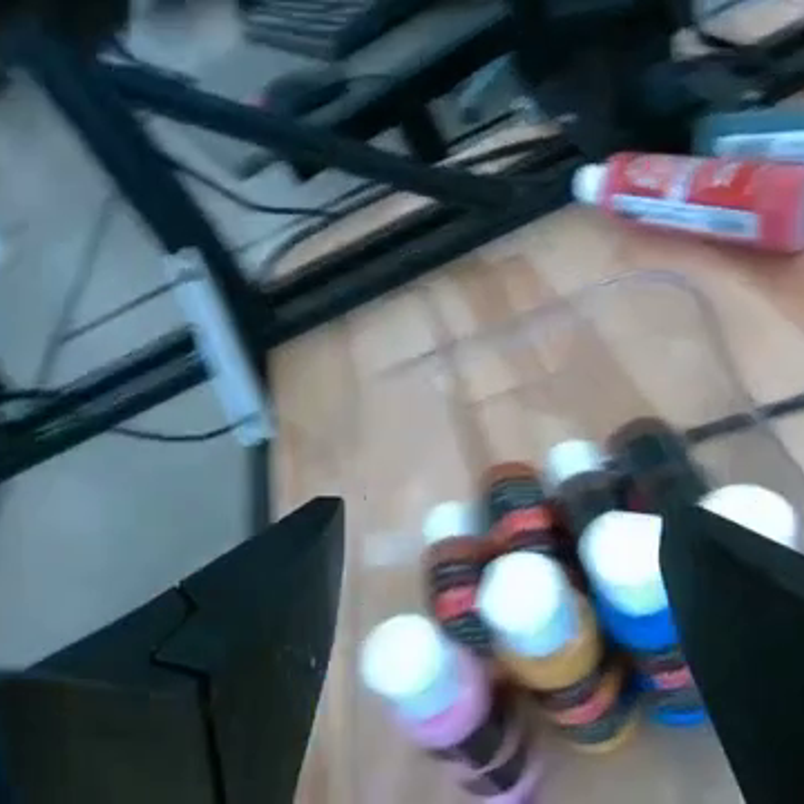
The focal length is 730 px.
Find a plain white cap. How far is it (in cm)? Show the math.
Position in the image: (407, 655)
Edges: (375, 629), (451, 705)
Size in the image = sqrt((451 - 375)**2 + (705 - 629)**2) = 107 px
Physical size ~ 3.3 cm
Depth = focal length * physical size / size in the image = 730 * 3.3 / 107 = 22.5 cm
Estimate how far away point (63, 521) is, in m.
2.065
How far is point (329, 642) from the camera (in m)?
0.098
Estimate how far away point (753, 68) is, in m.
0.551
